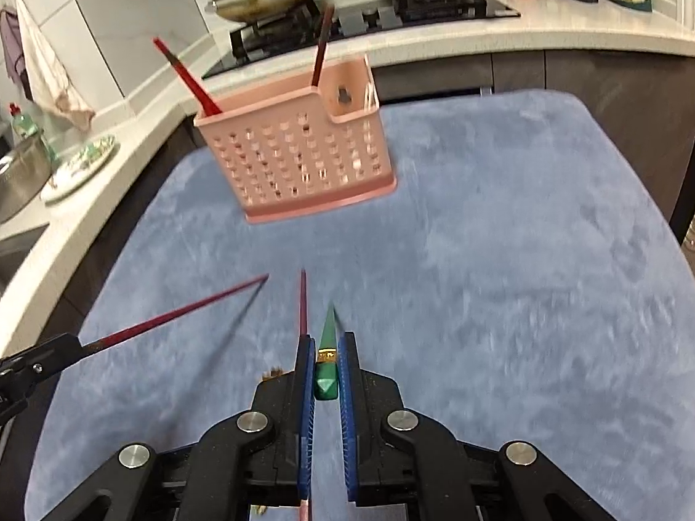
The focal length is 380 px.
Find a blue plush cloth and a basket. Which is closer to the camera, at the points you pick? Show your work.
Blue plush cloth: pixel (522, 287), depth ≈ 29.4 cm
Basket: pixel (296, 149), depth ≈ 38.1 cm
Compare the depths: 29.4 < 38.1
Closer to the camera: blue plush cloth
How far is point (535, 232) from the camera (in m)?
0.327
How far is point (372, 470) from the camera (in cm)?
6.6
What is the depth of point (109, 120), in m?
0.801
